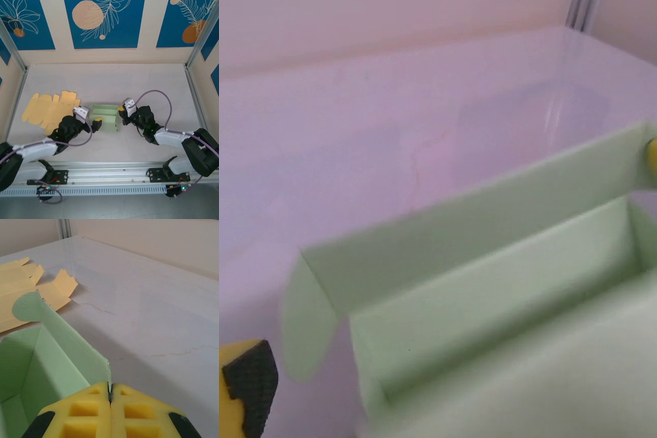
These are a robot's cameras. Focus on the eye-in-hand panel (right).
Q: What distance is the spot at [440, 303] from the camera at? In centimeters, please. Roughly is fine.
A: approx. 17 cm
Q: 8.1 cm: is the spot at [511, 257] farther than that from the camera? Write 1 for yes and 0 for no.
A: 1
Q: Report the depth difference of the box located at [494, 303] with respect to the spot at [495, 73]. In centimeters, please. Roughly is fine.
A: approx. -37 cm
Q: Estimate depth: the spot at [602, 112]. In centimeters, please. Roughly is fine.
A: approx. 49 cm
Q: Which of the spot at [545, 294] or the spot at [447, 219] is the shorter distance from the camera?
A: the spot at [447, 219]
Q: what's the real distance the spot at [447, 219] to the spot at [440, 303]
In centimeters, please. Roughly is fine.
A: approx. 4 cm
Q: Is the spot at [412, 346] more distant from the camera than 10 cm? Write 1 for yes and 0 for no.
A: 1
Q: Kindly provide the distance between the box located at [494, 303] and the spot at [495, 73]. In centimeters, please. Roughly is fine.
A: approx. 45 cm
